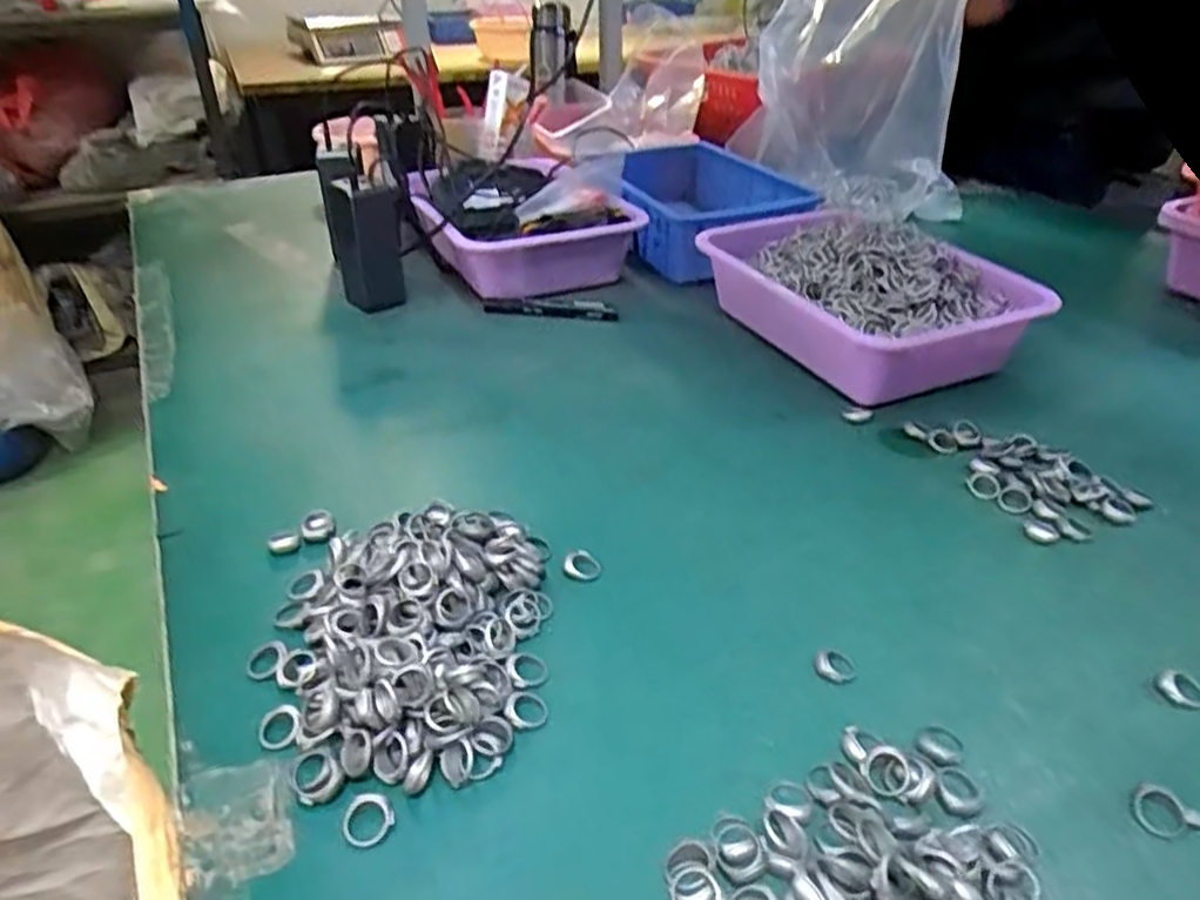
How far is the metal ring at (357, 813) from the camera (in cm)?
38.9
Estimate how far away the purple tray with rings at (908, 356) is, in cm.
81.0
